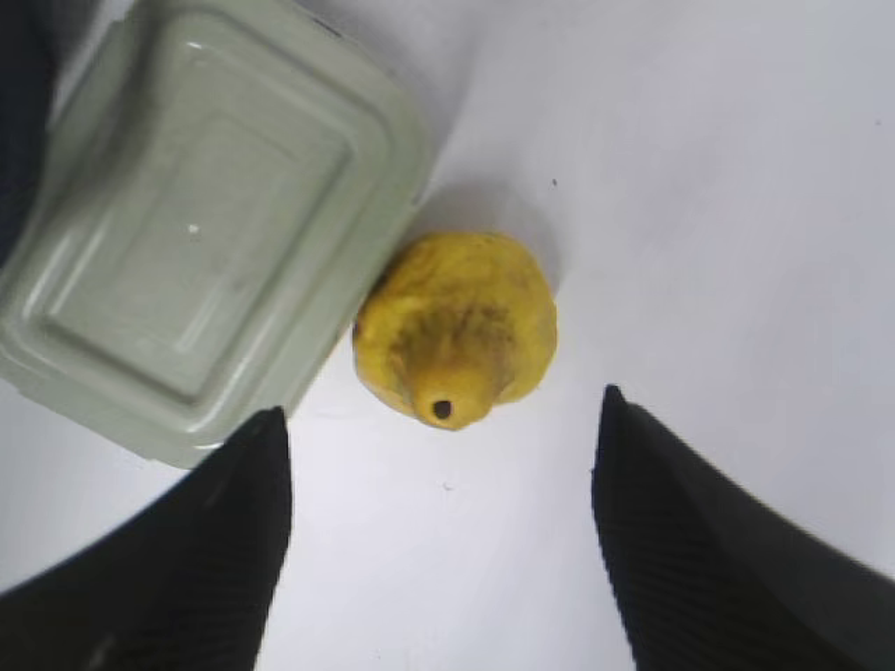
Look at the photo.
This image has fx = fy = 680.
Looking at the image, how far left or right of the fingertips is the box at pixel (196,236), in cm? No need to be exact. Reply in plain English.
7 cm left to line up with the box at pixel (196,236).

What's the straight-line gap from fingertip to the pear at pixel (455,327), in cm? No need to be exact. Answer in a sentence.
It measures 9 cm.

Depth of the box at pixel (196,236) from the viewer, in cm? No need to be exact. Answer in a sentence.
The depth is 21 cm.

